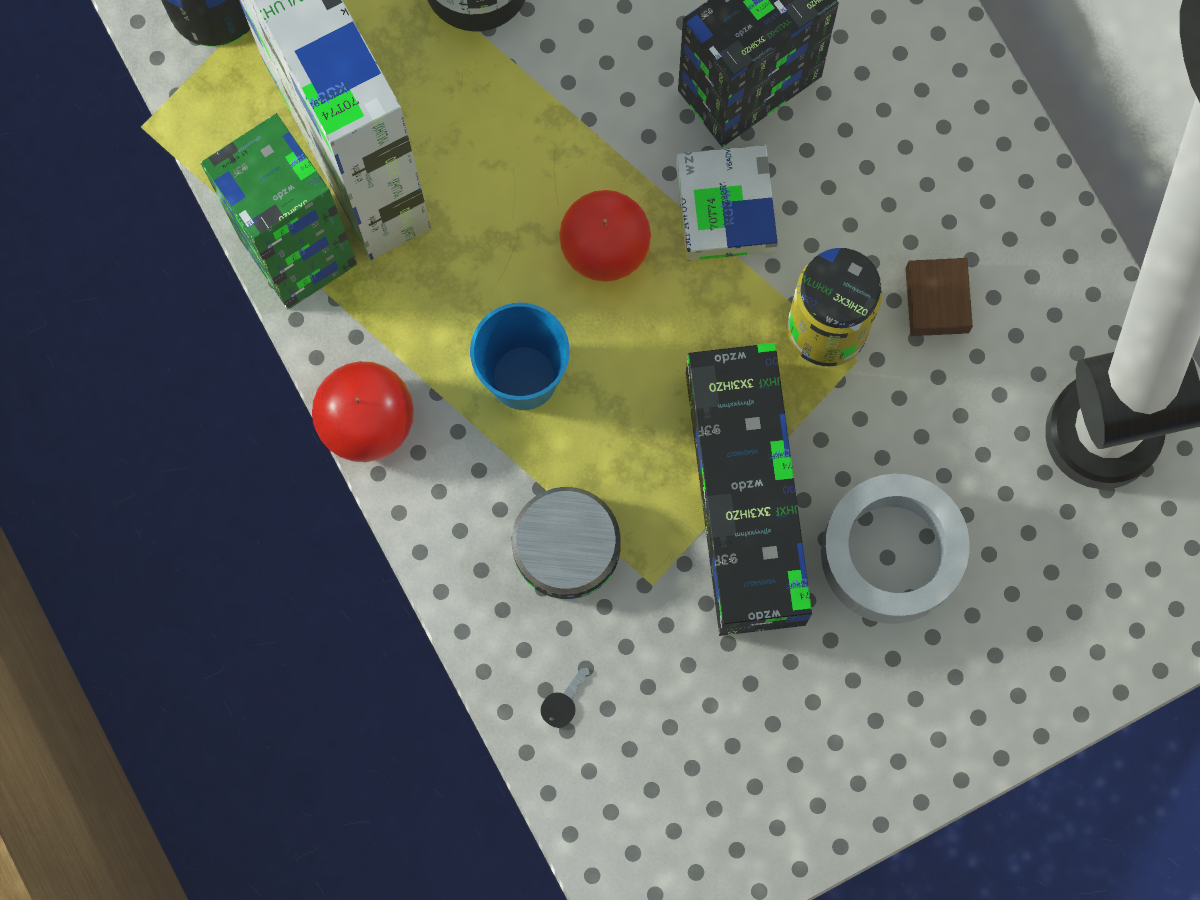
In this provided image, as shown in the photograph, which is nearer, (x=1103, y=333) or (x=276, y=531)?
(x=1103, y=333)

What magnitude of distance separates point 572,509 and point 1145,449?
1.478ft

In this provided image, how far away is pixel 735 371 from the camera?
202.7 centimetres

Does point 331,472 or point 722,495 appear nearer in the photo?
point 722,495

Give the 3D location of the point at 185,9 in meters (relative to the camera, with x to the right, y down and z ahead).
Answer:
(-0.327, -0.347, 2.069)

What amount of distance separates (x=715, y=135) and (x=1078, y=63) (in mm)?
302

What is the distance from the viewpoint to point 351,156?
6.118ft

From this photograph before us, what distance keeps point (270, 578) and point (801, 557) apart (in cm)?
83.8

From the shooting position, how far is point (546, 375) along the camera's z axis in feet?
6.88

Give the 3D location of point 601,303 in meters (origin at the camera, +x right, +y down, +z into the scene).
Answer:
(0.001, -0.118, 2.112)

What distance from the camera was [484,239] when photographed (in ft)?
6.97

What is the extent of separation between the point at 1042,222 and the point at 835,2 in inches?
10.87

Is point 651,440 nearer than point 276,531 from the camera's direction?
Yes

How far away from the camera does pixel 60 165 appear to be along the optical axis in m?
2.76

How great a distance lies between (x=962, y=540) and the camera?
6.645 feet

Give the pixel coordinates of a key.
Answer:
(562, 703)

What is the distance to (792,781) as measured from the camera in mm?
2038

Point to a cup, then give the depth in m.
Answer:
[520,354], 2.101 m

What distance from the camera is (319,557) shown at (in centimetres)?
268.1
